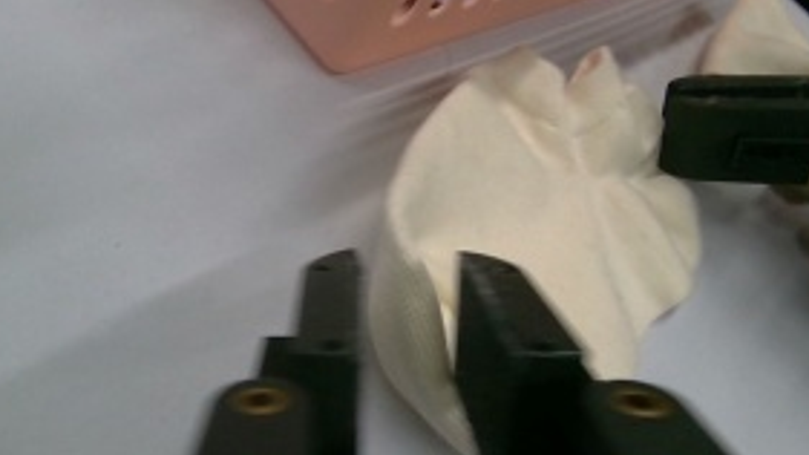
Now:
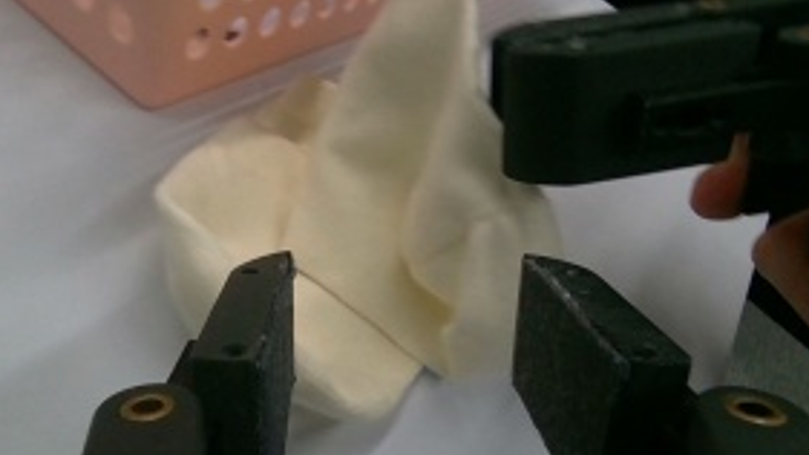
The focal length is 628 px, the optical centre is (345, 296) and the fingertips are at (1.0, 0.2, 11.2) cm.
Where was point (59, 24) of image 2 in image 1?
out of view
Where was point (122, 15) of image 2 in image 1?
out of view
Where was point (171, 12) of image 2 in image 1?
out of view
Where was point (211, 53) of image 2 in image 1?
[412, 21]
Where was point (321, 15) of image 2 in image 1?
out of view
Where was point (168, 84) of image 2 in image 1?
[360, 51]
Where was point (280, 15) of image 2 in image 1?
out of view
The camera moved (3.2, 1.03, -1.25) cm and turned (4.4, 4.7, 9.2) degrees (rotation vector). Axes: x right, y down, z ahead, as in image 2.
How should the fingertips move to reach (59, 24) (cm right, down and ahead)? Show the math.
Match in image 1: out of view, so can't triangulate
Depth ≈ 17.9 cm
Right of the camera ≈ -8.3 cm
Down from the camera ≈ -7.8 cm
From the fingertips = (right, down, depth) - fingertips = (-8.3, -7.8, 17.9) - (1.0, 0.2, 11.2) = (-9.3, -8.0, 6.7) cm
If I closed now, would that point be between the fingertips? no
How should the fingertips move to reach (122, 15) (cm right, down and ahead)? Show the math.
Match in image 1: out of view, so can't triangulate
Depth ≈ 16.3 cm
Right of the camera ≈ -5.9 cm
Down from the camera ≈ -7.4 cm
From the fingertips = (right, down, depth) - fingertips = (-5.9, -7.4, 16.3) - (1.0, 0.2, 11.2) = (-6.9, -7.6, 5.1) cm
If I closed now, would that point be between the fingertips? no
